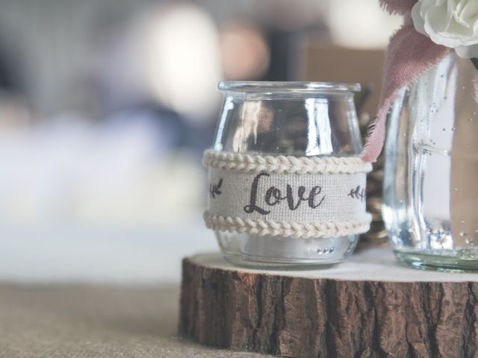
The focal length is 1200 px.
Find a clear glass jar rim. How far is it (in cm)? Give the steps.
Position in the image: (286, 86)
Edges: (217, 85), (359, 86)
Apparent size = √((359 - 217)² + (86 - 85)²) = 142 px
Real size ≈ 6.2 cm
Distance from the camera = focal length · real size / apparent size = 1200 · 6.2 / 142 = 52.4 cm
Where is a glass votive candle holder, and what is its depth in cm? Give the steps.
Position in the image: (286, 173)
Edges: (286, 265), (287, 82)
Apparent size = √((287 - 286)² + (265 - 82)²) = 183 px
Real size ≈ 8.1 cm
Distance from the camera = focal length · real size / apparent size = 1200 · 8.1 / 183 = 53.1 cm
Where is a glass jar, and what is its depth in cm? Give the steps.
Position in the image: (287, 136)
Edges: (282, 264), (290, 82)
Apparent size = √((290 - 282)² + (264 - 82)²) = 182 px
Real size ≈ 8.0 cm
Distance from the camera = focal length · real size / apparent size = 1200 · 8.0 / 182 = 52.7 cm
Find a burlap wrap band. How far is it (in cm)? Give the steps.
Position in the image: (286, 195)
Edges: (210, 191), (364, 200)
Apparent size = √((364 - 210)² + (200 - 191)²) = 154 px
Real size ≈ 6.7 cm
Distance from the camera = focal length · real size / apparent size = 1200 · 6.7 / 154 = 52.2 cm
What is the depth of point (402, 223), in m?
0.547
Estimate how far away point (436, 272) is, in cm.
53.4
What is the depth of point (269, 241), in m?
0.528
